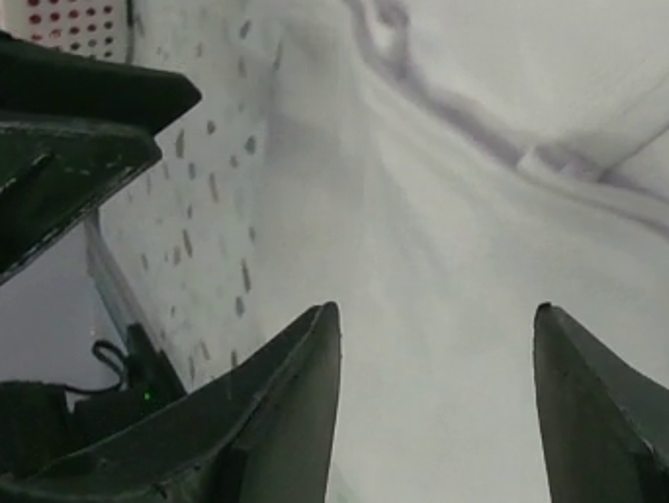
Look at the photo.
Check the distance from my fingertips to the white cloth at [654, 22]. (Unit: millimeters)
~86 mm

